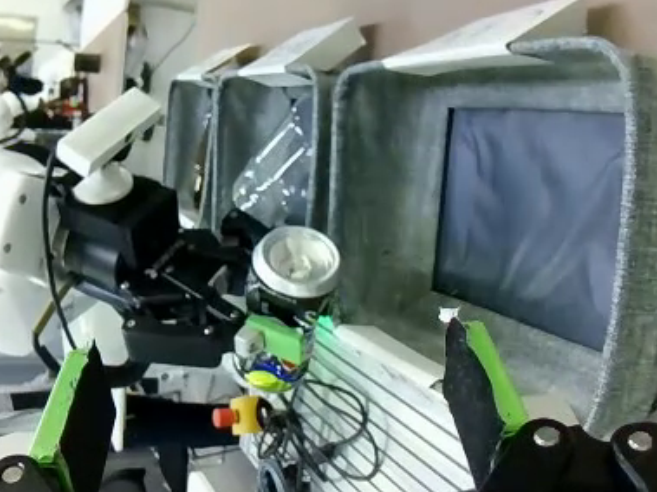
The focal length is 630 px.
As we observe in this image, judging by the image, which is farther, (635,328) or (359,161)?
(359,161)

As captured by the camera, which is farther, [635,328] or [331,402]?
[331,402]

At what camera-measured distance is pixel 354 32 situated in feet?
2.037

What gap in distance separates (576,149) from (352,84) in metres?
0.186

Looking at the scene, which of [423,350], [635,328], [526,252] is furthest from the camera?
[423,350]

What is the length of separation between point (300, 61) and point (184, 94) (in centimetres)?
49.3

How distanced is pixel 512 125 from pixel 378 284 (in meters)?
0.182

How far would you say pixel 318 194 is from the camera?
554 mm

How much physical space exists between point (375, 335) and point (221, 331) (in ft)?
0.512

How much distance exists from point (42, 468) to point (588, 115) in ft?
1.303

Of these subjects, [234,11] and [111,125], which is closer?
[111,125]

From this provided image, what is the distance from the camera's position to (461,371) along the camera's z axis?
137 mm

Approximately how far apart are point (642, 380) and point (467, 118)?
0.874ft

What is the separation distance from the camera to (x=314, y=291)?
14.87 inches

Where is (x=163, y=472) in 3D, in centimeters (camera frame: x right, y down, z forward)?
(-75.9, 109.1, 281.0)

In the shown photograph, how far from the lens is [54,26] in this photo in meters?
4.615

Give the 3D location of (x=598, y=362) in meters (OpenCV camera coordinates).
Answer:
(0.179, 0.078, 0.386)

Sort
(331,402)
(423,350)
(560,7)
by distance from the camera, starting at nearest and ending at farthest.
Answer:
(560,7), (423,350), (331,402)

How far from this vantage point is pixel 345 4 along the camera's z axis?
682mm

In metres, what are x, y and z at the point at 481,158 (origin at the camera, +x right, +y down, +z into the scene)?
(0.124, -0.069, 0.496)

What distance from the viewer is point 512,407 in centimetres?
11.3

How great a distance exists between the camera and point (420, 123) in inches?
20.95

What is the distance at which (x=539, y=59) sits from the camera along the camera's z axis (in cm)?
34.9
